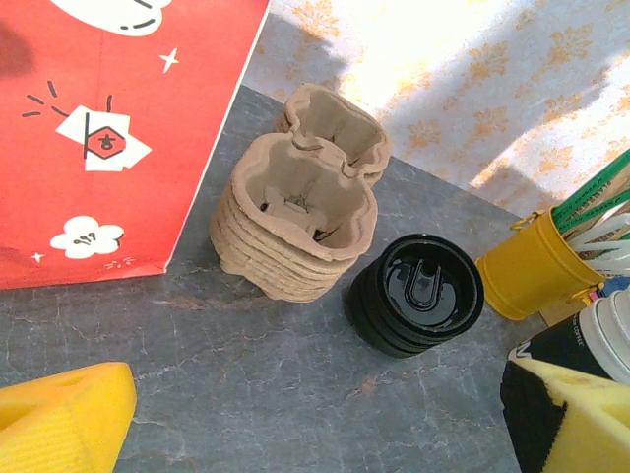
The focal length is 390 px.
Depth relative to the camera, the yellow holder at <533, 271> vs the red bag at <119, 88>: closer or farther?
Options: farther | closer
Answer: farther
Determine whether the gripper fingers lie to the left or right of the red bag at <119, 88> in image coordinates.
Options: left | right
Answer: right
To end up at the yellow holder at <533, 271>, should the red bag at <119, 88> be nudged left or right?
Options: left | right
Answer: right
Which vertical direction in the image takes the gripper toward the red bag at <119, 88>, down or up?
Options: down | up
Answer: up
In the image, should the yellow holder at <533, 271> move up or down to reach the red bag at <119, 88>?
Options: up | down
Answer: up
